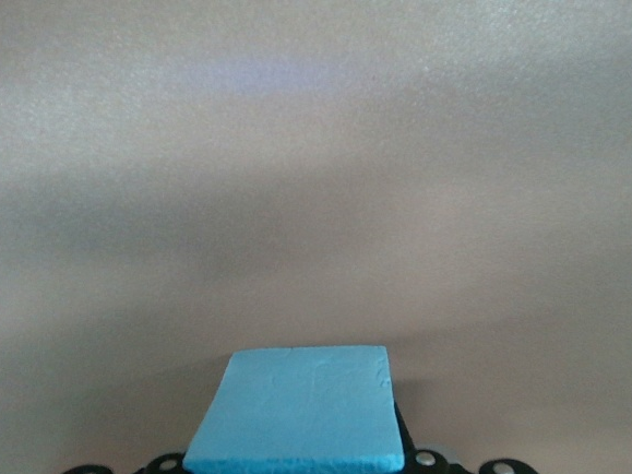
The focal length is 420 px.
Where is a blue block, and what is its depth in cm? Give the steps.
Position in the image: (296, 442)
Edges: (195, 435), (398, 435)
Span in the image = 398 - 195 = 203 px
Real span ≈ 5.6 cm
Depth = focal length * real span / span in the image = 420 * 5.6 / 203 = 11.6 cm
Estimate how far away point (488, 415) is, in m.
0.172
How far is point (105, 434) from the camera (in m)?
0.180
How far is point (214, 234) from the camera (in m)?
0.147
